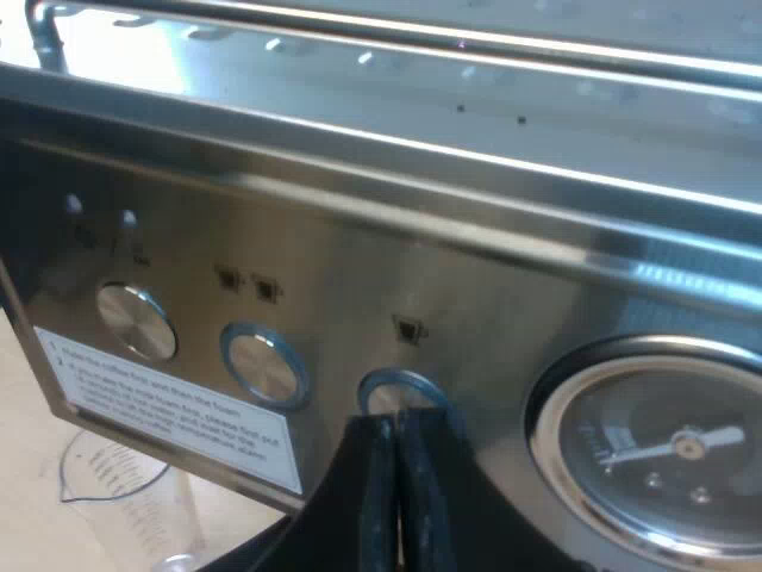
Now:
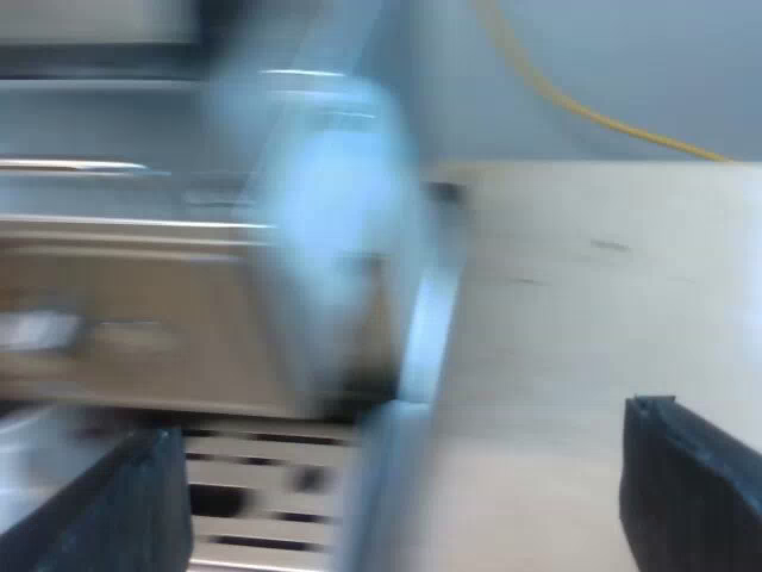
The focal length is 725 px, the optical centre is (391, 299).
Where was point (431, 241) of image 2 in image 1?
out of view
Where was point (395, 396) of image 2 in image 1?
out of view
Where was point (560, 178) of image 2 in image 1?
out of view
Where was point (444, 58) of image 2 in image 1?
out of view
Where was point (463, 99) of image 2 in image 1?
out of view
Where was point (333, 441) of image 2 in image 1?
out of view
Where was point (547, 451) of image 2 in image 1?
out of view
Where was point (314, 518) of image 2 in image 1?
out of view
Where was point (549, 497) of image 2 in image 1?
out of view
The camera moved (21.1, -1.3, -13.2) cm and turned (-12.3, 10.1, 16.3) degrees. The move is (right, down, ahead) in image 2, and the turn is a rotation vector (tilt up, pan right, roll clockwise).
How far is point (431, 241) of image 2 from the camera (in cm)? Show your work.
Match in image 1: out of view, so can't triangulate
Depth ≈ 54.4 cm
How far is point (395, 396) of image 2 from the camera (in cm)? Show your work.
Match in image 1: out of view, so can't triangulate
Depth ≈ 45.7 cm
